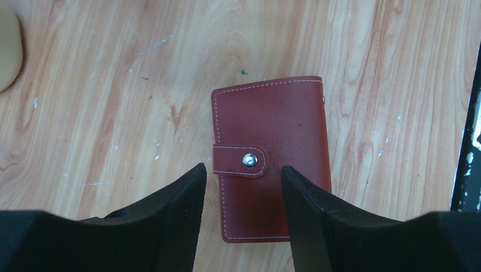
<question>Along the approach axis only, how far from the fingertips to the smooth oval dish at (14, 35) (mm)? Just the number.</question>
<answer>141</answer>
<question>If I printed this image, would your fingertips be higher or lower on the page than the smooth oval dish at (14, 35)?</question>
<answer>lower</answer>
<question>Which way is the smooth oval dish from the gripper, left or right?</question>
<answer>left</answer>
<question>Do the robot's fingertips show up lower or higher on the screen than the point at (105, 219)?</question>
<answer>higher</answer>
